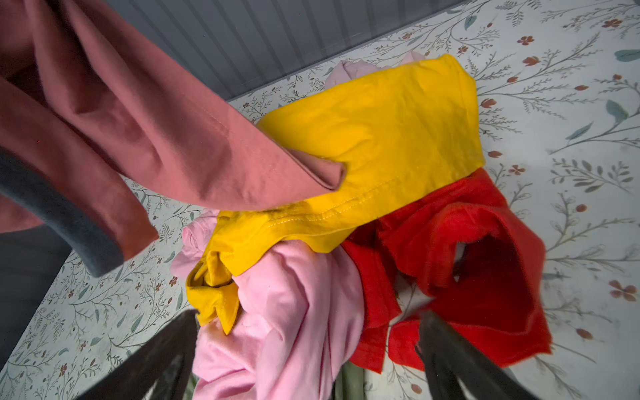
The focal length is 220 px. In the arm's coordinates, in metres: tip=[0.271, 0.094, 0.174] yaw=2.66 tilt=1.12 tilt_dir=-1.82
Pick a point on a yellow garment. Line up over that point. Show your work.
Yellow garment: at (394, 122)
Going straight down, the gripper lands at: (373, 342)
Gap right in the picture ≈ 0.060 m
Gap up in the picture ≈ 0.135 m
Picture right, in the arm's axes = (cos(yaw), sin(yaw)) = (cos(2.66), sin(2.66)) = (-0.886, 0.463)
Picture up, in the arm's axes = (-sin(yaw), cos(yaw)) = (-0.463, -0.886)
Move = gap right × picture right + gap up × picture up = 0.060 × (-0.886, 0.463) + 0.135 × (-0.463, -0.886) = (-0.116, -0.092) m
Target = tip + move = (0.271, 0.094) + (-0.116, -0.092) = (0.155, 0.002) m
Distance to move = √((-0.116)² + (-0.092)²) = 0.148 m
Lined up before the move (within 0.02 m)? 0.148 ≥ 0.02, so no
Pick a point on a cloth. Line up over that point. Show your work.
Cloth: at (285, 350)
Going straight down, the gripper lands at: (373, 342)
Gap right in the picture ≈ -0.039 m
Gap up in the picture ≈ -0.007 m
Picture right, in the arm's axes = (cos(yaw), sin(yaw)) = (cos(2.66), sin(2.66)) = (-0.886, 0.463)
Picture up, in the arm's axes = (-sin(yaw), cos(yaw)) = (-0.463, -0.886)
Move = gap right × picture right + gap up × picture up = -0.039 × (-0.886, 0.463) + (-0.007) × (-0.463, -0.886) = (0.038, -0.012) m
Target = tip + move = (0.271, 0.094) + (0.038, -0.012) = (0.309, 0.082) m
Distance to move = √(0.038² + (-0.012)²) = 0.040 m
Lined up before the move (within 0.02 m)? 0.040 ≥ 0.02, so no
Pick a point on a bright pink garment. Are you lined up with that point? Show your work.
Bright pink garment: at (198, 231)
Going straight down, the gripper lands at: (373, 342)
Gap right in the picture ≈ -0.247 m
Gap up in the picture ≈ 0.147 m
Picture right, in the arm's axes = (cos(yaw), sin(yaw)) = (cos(2.66), sin(2.66)) = (-0.886, 0.463)
Picture up, in the arm's axes = (-sin(yaw), cos(yaw)) = (-0.463, -0.886)
Move = gap right × picture right + gap up × picture up = -0.247 × (-0.886, 0.463) + 0.147 × (-0.463, -0.886) = (0.151, -0.245) m
Target = tip + move = (0.271, 0.094) + (0.151, -0.245) = (0.422, -0.151) m
Distance to move = √(0.151² + (-0.245)²) = 0.288 m
Lined up (within 0.02 m)? 0.288 ≥ 0.02, so no
